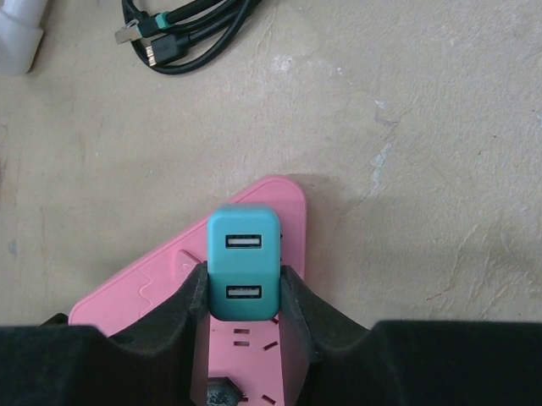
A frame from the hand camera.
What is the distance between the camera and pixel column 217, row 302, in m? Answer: 0.125 m
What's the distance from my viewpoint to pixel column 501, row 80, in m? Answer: 0.160 m
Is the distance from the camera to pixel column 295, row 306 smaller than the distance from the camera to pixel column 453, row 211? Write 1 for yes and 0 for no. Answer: 1
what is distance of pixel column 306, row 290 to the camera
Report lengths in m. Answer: 0.111 m
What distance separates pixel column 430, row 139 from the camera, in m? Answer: 0.173 m
